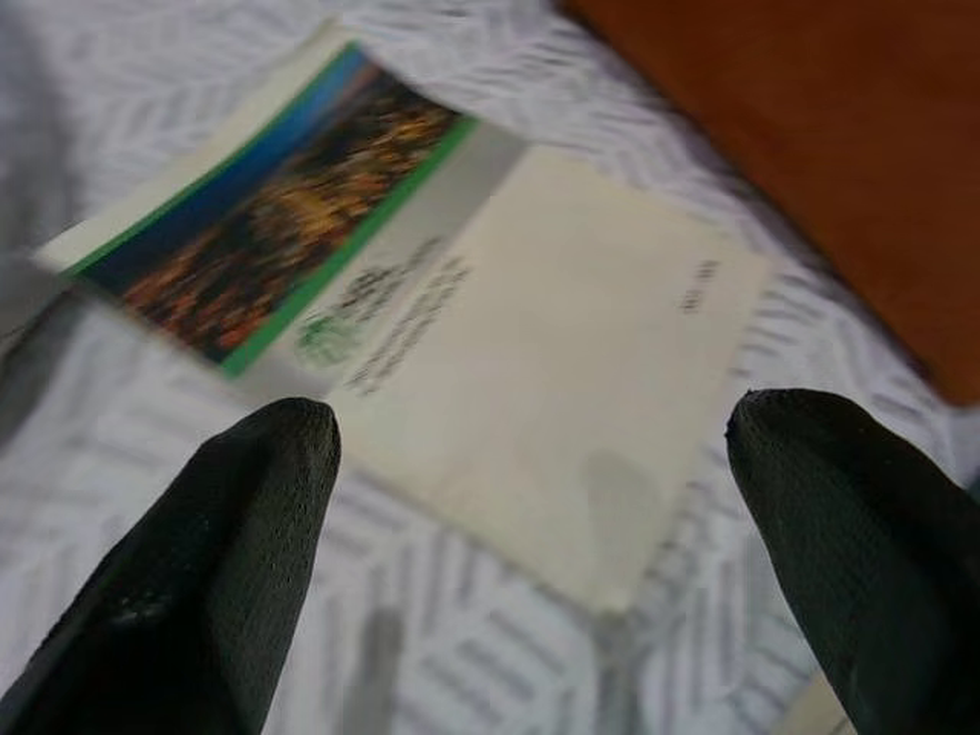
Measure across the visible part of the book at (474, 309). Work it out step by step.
True size ≈ 24.8 cm
Edge pixels: (204, 144), (697, 446)
Size in the image = √((697 − 204)² + (446 − 144)²) = 578 px
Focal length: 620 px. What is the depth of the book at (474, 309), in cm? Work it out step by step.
Distance = focal length × true size ÷ size in the image = 620 × 24.8 ÷ 578 = 26.6 cm
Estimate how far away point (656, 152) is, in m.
0.311
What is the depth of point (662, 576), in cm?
21.7
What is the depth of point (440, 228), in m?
0.267
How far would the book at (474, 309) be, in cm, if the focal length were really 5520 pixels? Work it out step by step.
Distance = focal length × true size ÷ size in the image = 5520 × 24.8 ÷ 578 = 236.8 cm
